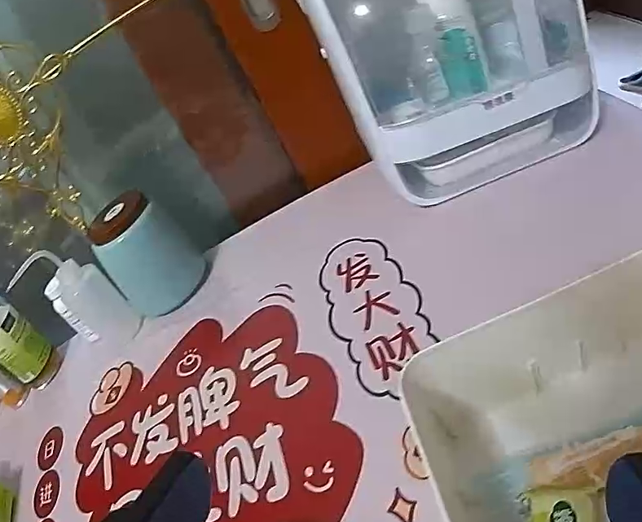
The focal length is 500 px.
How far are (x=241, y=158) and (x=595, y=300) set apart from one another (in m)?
0.510

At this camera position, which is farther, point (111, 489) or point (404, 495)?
point (111, 489)

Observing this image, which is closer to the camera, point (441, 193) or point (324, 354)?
point (324, 354)

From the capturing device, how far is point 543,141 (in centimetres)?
49.5

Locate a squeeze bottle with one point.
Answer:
(81,295)

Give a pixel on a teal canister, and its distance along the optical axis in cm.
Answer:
[147,256], 56.5 cm

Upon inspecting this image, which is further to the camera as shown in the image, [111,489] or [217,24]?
[217,24]

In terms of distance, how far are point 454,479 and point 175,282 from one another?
43.1cm

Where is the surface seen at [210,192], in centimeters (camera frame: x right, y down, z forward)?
(-15.9, -9.9, 70.1)

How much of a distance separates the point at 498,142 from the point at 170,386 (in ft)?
1.408

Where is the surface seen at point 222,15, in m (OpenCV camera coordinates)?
(-0.125, -0.293, 0.540)

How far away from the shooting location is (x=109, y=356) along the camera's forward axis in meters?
0.614

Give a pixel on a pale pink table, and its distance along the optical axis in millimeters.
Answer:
[569,225], 428 millimeters

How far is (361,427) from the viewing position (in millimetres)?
375

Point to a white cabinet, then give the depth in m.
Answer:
(456, 42), 0.446 m

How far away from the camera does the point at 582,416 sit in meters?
0.294

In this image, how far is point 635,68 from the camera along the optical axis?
6.261 feet

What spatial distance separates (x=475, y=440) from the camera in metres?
0.316

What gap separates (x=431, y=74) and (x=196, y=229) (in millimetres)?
409

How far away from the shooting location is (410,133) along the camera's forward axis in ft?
1.498

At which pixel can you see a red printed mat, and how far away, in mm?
(211, 417), 453 mm

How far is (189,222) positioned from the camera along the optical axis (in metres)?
0.711
